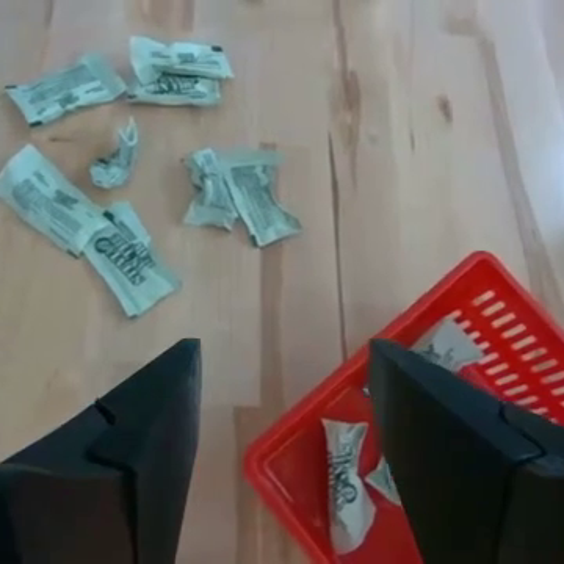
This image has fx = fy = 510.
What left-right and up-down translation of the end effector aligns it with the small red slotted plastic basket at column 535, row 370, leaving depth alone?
Right 0.129 m, down 0.073 m.
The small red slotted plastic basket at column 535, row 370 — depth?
0.248 m.
